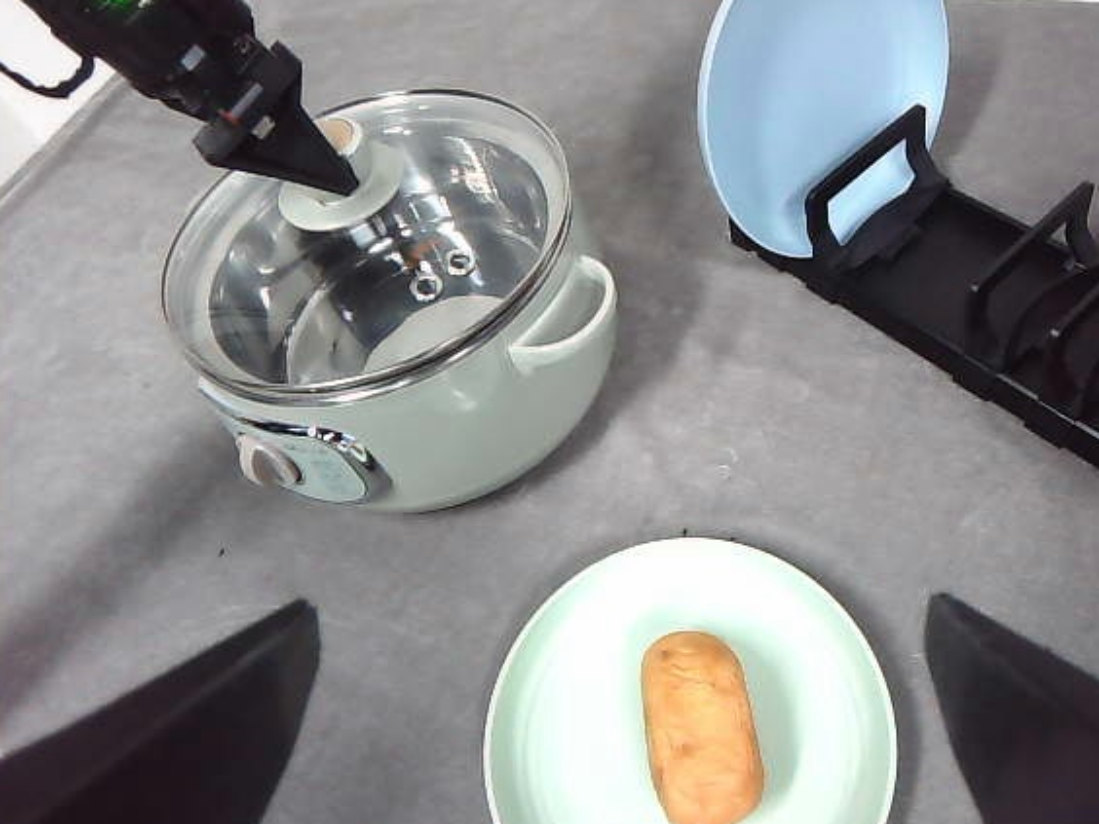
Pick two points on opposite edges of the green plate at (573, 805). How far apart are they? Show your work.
Actual size ≈ 19.9 cm
Opposite edges: (490, 711), (891, 711)
Size in pixels = 891 − 490 = 401 px
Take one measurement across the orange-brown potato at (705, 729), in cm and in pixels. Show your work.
Actual size ≈ 4.8 cm
Opposite edges: (648, 742), (751, 720)
Size in pixels = √((751 − 648)² + (742 − 720)²) = 105 px
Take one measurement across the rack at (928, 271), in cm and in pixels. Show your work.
Actual size ≈ 12.2 cm
Opposite edges: (976, 394), (1088, 216)
Size in pixels = √((1088 − 976)² + (394 − 216)²) = 210 px
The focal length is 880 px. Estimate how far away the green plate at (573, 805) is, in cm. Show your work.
Depth = focal length × actual size ÷ size in pixels = 880 × 19.9 ÷ 401 = 43.7 cm
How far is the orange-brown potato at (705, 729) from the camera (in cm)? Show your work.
Depth = focal length × actual size ÷ size in pixels = 880 × 4.8 ÷ 105 = 40.2 cm
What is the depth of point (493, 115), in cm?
54.6
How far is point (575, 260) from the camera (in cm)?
48.6
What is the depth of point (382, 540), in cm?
54.9
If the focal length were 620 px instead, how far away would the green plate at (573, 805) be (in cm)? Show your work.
Depth = focal length × actual size ÷ size in pixels = 620 × 19.9 ÷ 401 = 30.8 cm
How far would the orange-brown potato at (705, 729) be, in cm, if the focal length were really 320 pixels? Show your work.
Depth = focal length × actual size ÷ size in pixels = 320 × 4.8 ÷ 105 = 14.6 cm
